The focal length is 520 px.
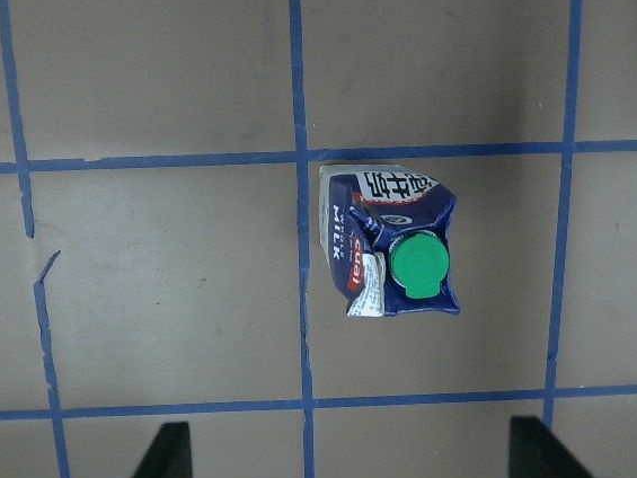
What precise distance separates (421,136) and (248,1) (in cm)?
18.4

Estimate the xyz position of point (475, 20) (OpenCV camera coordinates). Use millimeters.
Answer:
(132, -183, 444)

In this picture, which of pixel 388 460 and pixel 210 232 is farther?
pixel 388 460

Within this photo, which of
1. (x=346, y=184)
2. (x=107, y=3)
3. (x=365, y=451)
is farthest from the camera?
(x=365, y=451)

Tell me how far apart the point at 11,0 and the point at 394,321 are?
1.410 feet

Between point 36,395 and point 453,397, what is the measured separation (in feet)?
1.326

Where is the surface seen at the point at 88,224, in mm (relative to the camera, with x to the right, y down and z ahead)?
(-206, -13, 465)

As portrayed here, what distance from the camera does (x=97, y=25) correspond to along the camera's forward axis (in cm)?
43.0

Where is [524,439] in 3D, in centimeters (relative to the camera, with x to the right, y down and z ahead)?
(5.3, 5.2, 13.6)

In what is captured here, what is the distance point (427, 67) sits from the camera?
450mm

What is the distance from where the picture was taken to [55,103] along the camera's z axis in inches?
17.38

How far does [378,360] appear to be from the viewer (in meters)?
0.506

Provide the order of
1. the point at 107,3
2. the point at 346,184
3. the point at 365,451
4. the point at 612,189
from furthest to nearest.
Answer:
the point at 365,451, the point at 612,189, the point at 107,3, the point at 346,184

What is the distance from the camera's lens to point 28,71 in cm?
43.5

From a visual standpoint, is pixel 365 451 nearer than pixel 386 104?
No

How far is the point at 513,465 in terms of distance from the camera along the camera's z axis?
144mm

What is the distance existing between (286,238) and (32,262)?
0.761 ft

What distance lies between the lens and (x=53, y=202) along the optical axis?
1.507 ft

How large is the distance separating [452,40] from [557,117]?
116 mm

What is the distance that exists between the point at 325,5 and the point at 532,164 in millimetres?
228

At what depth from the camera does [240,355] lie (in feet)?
1.634

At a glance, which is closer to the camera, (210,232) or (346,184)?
(346,184)

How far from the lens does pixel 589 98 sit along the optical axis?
0.462 m
